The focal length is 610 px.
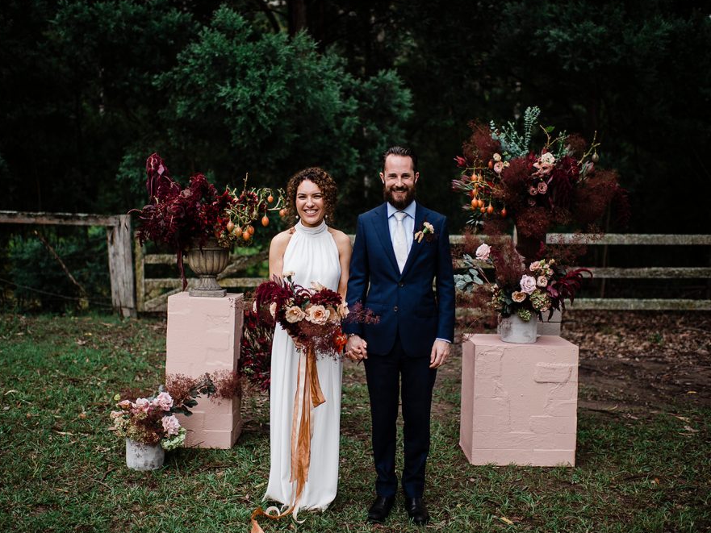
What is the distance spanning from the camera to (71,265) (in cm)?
986

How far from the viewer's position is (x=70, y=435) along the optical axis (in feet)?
16.5

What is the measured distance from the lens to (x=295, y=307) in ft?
11.7

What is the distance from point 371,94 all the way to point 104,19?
455 cm

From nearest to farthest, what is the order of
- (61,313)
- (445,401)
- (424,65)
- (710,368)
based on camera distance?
(445,401) < (710,368) < (61,313) < (424,65)

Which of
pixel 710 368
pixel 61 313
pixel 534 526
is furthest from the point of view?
pixel 61 313

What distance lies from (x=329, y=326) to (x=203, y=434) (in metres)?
2.05

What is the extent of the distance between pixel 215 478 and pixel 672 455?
357cm

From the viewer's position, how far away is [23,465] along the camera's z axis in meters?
4.42

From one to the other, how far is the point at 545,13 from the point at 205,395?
27.4 feet

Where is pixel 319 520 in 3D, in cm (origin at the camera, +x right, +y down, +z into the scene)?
(-23, 161, 385)

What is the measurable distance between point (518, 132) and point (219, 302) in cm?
810

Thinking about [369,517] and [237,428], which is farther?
[237,428]

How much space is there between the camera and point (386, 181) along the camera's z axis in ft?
12.3

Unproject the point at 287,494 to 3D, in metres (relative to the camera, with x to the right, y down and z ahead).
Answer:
(-0.45, 1.50, 3.98)

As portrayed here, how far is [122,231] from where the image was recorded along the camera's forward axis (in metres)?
9.33

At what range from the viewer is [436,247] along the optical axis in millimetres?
3788

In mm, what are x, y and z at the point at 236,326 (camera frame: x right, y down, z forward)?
(-981, 496, 4945)

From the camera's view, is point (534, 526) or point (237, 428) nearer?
point (534, 526)

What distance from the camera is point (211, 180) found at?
9.82 metres

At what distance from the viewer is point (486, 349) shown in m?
4.77

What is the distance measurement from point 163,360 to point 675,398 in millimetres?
5742

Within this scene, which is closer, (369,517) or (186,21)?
(369,517)
